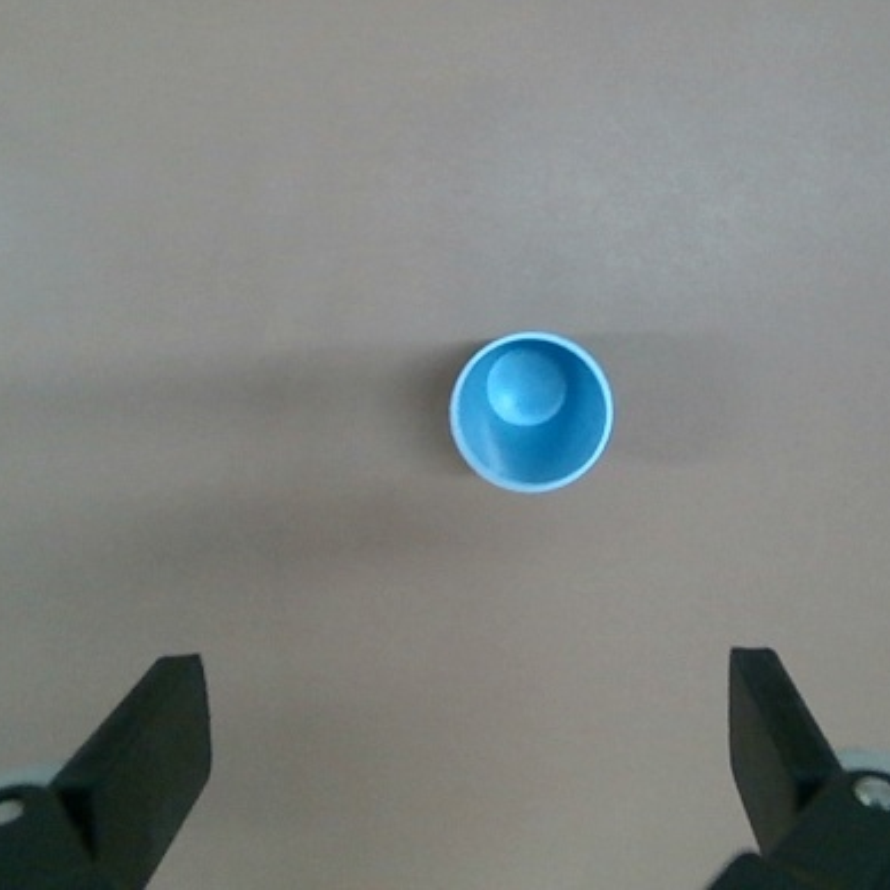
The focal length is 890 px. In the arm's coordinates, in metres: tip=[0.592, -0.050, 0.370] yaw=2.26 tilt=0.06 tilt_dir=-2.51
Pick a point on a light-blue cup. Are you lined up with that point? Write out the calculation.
Light-blue cup: at (529, 399)
Spot straight below the gripper: (502, 406)
Offset right in the picture ≈ 0.017 m
Offset up in the picture ≈ 0.004 m
Picture right, in the arm's axes = (cos(yaw), sin(yaw)) = (cos(2.26), sin(2.26)) = (-0.636, 0.772)
Picture up, in the arm's axes = (-sin(yaw), cos(yaw)) = (-0.772, -0.636)
Move = offset right * picture right + offset up * picture up = 0.017 * (-0.636, 0.772) + 0.004 * (-0.772, -0.636) = (-0.014, 0.011) m
Goal = tip + move = (0.592, -0.050) + (-0.014, 0.011) = (0.578, -0.039) m
Distance to move = sqrt((-0.014)^2 + 0.011^2) = 0.018 m
Lined up (within 0.02 m)? 0.018 < 0.02, so yes
